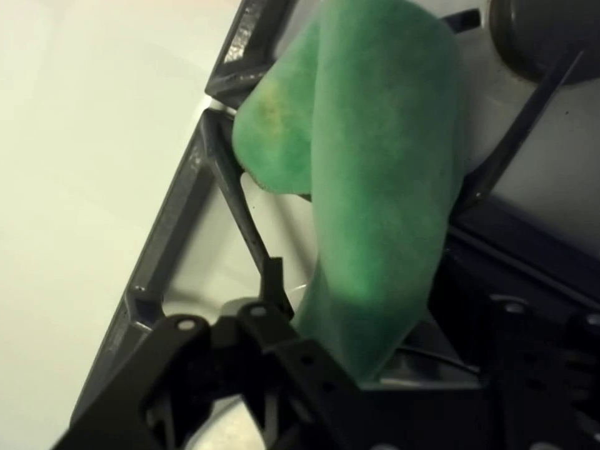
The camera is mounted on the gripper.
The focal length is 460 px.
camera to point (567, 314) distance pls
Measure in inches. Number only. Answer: 9.1
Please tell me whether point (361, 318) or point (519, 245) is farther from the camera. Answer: point (519, 245)
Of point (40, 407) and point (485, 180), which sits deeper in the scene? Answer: point (40, 407)
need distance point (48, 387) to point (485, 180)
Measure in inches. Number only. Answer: 10.9
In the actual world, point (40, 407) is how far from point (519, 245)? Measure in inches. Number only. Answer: 11.7
